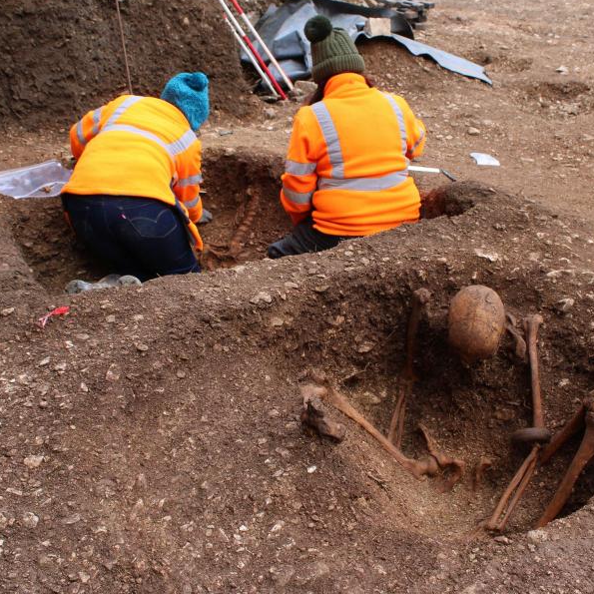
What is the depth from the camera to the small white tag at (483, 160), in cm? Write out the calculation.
Edges: (471, 158), (499, 161)
Actual span across the view ≈ 23.3 cm
Span in the image = √((499 − 471)² + (161 − 158)²) = 28 px
Focal length ≈ 670 px
Depth = focal length × actual span ÷ span in the image = 670 × 23.3 ÷ 28 = 557.5 cm
